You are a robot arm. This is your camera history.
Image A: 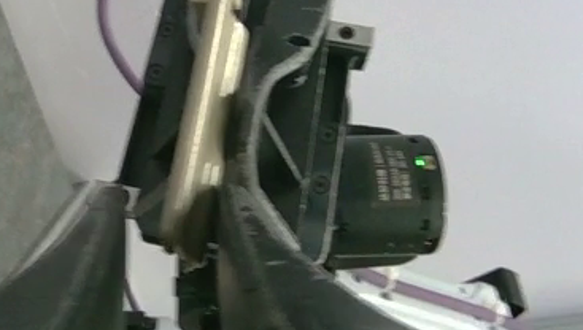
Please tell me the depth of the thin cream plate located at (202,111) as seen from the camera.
14.2 cm.

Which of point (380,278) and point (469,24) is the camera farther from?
Point (469,24).

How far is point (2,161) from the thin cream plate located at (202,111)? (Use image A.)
55.4 cm.

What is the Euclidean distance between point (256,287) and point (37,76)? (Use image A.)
70.9 cm.

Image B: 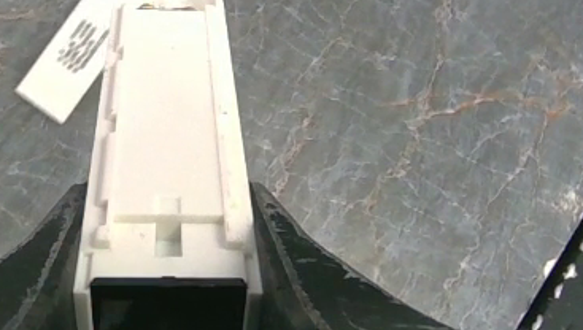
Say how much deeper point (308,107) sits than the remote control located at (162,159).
23.2 cm.

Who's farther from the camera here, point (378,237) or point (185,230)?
Point (378,237).

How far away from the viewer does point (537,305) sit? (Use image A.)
85.7 cm.

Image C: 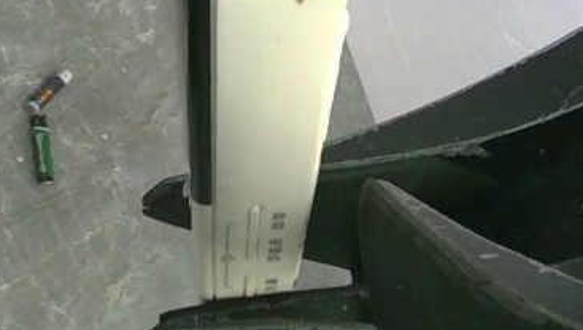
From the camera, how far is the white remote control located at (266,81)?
10.1 cm.

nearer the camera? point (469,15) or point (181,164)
Point (181,164).

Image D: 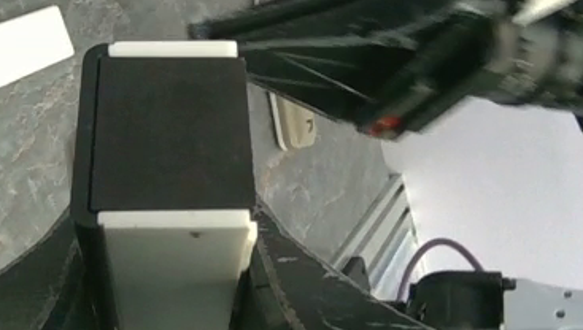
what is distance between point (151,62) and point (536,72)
22.4 cm.

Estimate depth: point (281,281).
9.4 cm.

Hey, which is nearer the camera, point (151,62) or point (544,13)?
Point (151,62).

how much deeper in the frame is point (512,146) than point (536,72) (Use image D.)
53.9 cm.

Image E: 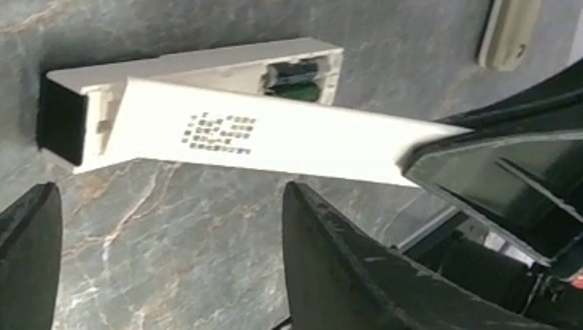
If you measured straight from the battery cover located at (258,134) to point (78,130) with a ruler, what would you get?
6.2 cm.

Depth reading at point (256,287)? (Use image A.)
9.2 cm.

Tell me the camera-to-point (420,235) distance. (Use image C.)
11.9 cm.

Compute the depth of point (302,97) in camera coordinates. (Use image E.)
30.2 cm.

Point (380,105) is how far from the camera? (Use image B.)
36.9 cm.

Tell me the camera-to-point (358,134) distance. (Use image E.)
25.1 cm.

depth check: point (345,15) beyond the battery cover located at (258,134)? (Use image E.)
Yes.

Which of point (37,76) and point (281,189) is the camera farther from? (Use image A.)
Point (37,76).

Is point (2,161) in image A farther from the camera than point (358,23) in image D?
Yes.

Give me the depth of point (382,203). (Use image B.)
35.6 cm.

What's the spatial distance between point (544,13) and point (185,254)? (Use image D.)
22.1 cm.

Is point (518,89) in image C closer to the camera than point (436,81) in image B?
Yes.

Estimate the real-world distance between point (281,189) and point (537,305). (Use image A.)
71.5 cm.

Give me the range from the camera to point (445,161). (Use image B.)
37.1 cm.

